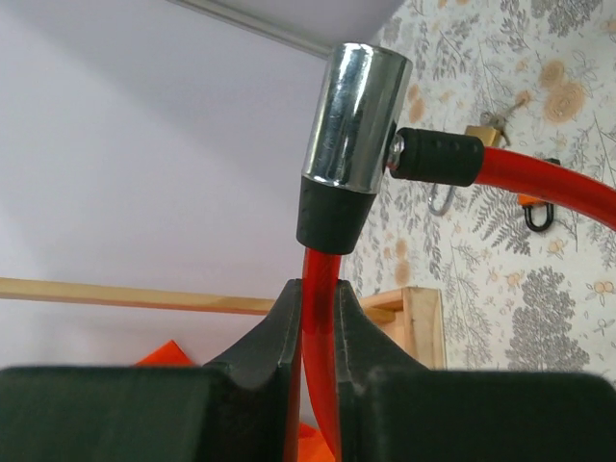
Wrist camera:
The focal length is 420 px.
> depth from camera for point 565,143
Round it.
16 in
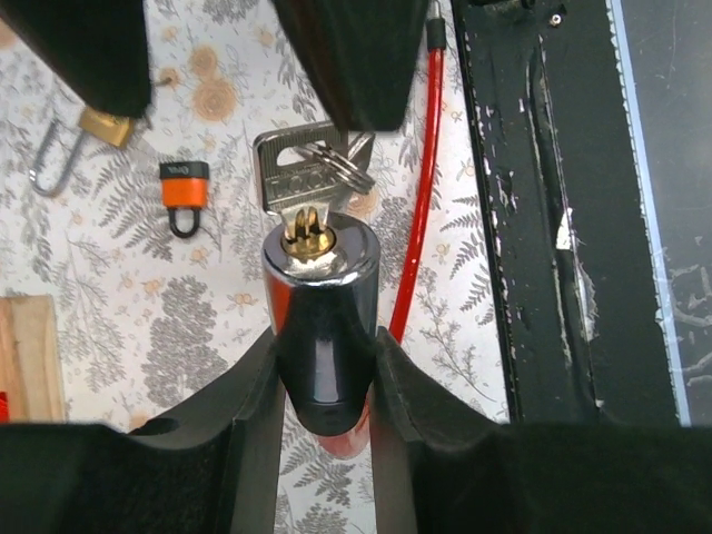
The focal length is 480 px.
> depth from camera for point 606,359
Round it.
16 in
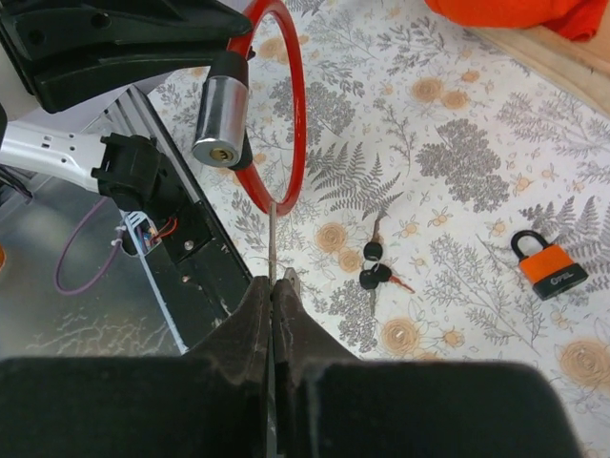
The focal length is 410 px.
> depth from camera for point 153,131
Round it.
28 in
